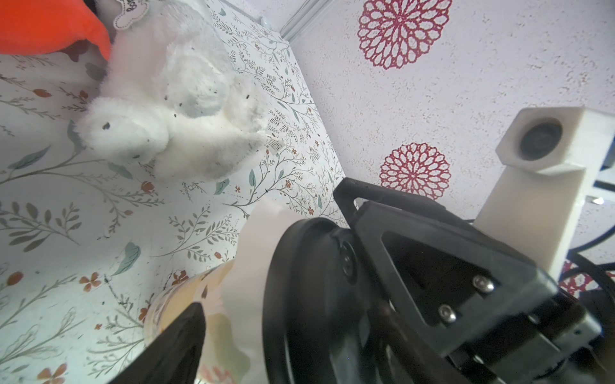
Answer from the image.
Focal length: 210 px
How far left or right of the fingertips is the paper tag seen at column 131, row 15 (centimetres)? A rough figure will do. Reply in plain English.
Looks like 14 cm left.

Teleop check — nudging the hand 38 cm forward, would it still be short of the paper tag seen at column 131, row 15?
no

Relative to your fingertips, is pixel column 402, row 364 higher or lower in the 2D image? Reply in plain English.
Pixel column 402, row 364 is lower in the 2D image.

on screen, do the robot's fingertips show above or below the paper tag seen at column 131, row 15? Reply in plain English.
In the photo, the robot's fingertips are below the paper tag seen at column 131, row 15.

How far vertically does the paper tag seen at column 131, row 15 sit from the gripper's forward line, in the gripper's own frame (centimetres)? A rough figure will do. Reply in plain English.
Should be 13 cm up.

